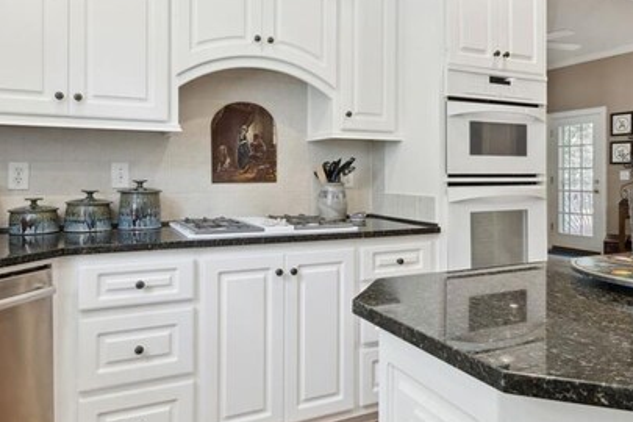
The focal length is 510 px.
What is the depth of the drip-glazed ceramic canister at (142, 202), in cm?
219.1
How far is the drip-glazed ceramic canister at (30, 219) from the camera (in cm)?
199.5
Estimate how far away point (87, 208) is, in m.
2.10
